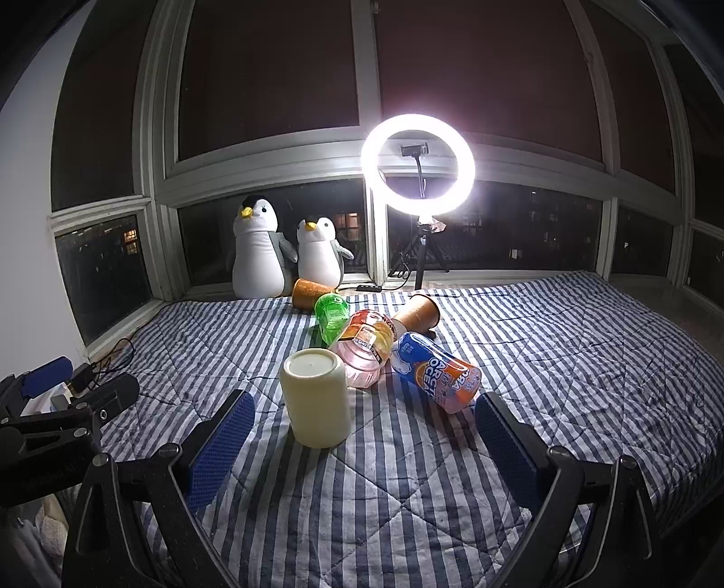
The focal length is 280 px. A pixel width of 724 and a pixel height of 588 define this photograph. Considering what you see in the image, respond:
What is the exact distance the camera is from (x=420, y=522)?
205mm

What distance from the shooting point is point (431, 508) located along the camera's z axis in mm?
217

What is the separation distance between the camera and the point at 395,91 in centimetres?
61.4

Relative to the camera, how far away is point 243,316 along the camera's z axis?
0.641 m

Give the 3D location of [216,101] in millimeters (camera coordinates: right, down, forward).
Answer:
(-467, -675, 601)

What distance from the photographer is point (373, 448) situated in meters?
0.295

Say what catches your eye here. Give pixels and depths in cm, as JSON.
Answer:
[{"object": "blue-orange Arctic Ocean bottle", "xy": [435, 371], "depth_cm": 33.6}, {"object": "pink bottle", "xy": [367, 348], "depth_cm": 36.6}, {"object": "cup", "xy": [317, 398], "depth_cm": 27.4}, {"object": "green bottle", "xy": [333, 317], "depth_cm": 48.8}]

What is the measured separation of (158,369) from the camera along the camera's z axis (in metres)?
0.442

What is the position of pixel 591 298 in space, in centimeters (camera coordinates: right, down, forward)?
(61.2, -3.9, 56.3)

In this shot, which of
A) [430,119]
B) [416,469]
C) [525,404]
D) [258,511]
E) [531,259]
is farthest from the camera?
[531,259]

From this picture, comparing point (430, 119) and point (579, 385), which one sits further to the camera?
point (430, 119)

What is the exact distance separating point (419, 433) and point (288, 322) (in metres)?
0.396

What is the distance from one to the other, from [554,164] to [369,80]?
0.625m

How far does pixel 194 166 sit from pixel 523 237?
1.107 meters

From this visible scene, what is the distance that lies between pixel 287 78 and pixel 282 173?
12.74 inches

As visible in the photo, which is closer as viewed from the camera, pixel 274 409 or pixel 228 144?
pixel 274 409

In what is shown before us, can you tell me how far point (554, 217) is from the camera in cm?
77.4

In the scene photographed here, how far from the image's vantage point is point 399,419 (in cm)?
33.5
